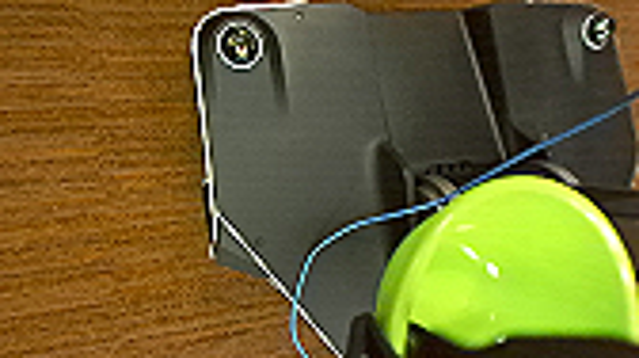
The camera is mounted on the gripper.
what is distance of point <290, 199> to the camera
Measure in centimeters.
=> 40.9 cm.
Tell me if point <359, 298> is beyond 20 cm from the camera. Write 1 for yes and 0 for no.
=> 1
Depth to the lime-green bowl at <515, 257>, please. Measure in centimeters.
=> 14.4 cm.
Let me know whether point <306, 226> is farther from the camera than 100 cm. Write 1 for yes and 0 for no.
=> 0
